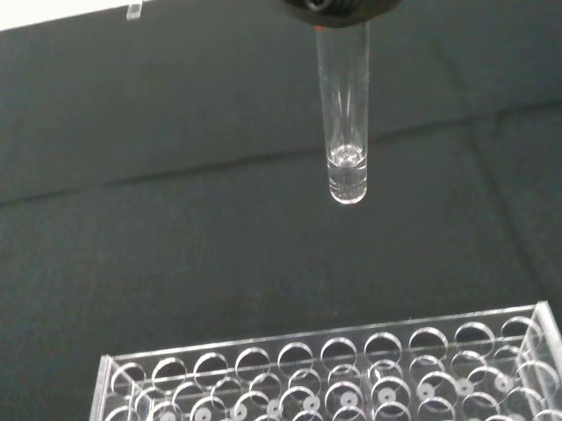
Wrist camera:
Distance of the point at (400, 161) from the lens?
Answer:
469 mm
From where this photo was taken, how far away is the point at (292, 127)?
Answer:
524 mm
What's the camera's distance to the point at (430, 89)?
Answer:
521 mm
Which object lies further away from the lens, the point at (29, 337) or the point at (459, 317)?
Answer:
the point at (29, 337)
